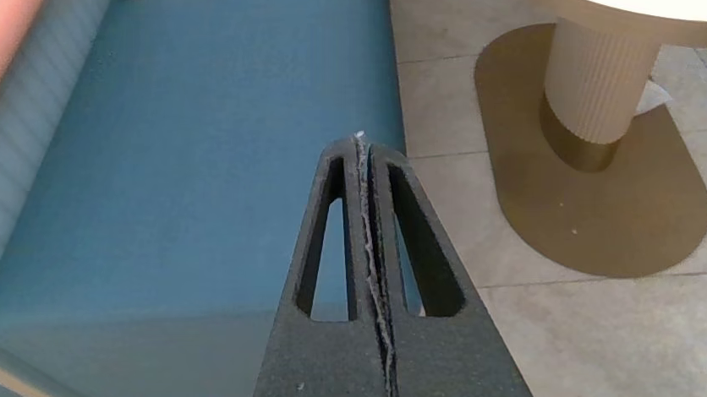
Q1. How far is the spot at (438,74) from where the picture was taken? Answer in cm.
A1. Approximately 141.4 centimetres.

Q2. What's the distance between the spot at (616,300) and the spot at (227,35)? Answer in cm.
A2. My estimate is 81.8 centimetres.

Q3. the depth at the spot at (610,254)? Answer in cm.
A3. Somewhere near 108.1 centimetres.

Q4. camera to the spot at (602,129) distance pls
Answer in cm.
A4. Looks like 112.4 centimetres.

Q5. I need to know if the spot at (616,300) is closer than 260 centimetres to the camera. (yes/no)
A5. Yes

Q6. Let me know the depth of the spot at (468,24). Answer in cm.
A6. Depth: 151.0 centimetres.

